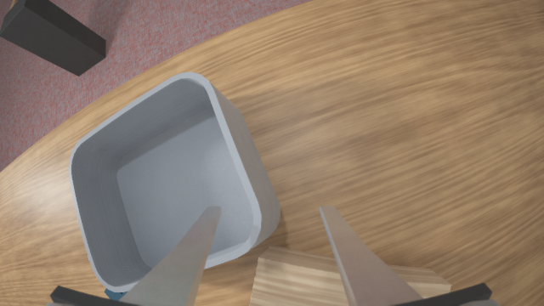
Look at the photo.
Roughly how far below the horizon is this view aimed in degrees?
76°
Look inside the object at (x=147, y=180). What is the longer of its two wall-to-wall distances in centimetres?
18.1cm
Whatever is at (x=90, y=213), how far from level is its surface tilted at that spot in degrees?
90°
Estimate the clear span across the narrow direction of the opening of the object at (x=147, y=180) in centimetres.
15.3cm
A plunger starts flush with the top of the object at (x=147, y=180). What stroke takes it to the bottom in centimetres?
7.8cm
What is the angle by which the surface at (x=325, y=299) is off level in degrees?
0°
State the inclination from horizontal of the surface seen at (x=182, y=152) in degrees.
0°
